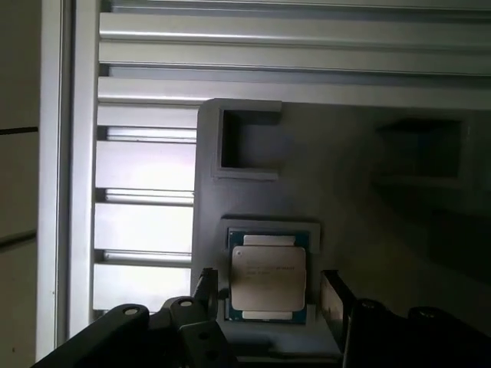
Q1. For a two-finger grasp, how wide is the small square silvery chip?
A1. About 4.3 centimeters.

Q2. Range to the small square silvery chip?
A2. About 17.1 centimeters.

